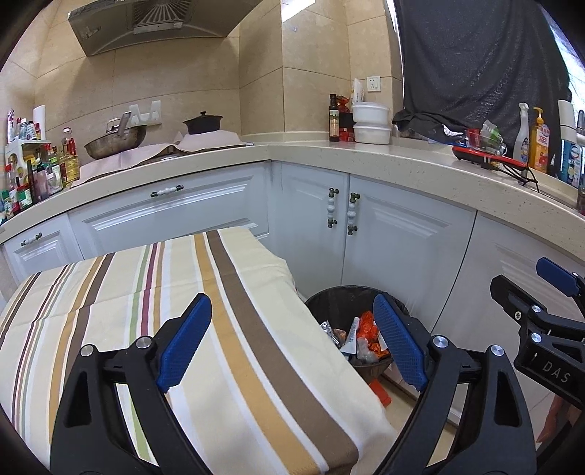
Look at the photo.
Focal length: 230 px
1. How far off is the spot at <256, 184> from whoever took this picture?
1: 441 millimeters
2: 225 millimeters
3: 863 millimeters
3: 863 millimeters
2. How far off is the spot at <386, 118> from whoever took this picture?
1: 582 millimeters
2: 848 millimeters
2: 848 millimeters
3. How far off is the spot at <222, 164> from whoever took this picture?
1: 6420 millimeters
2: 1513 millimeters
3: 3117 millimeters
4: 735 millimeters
4: 735 millimeters
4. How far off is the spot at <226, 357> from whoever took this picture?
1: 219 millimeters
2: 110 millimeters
1: 219 millimeters
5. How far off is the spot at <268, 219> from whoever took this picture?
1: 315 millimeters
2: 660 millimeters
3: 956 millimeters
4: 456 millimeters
3: 956 millimeters
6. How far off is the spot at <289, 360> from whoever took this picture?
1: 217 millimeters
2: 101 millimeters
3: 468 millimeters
1: 217 millimeters
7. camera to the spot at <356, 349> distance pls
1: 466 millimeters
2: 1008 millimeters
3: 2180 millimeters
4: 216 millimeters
1: 466 millimeters
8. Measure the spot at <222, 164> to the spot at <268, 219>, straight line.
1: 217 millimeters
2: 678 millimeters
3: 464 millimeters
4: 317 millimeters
4: 317 millimeters
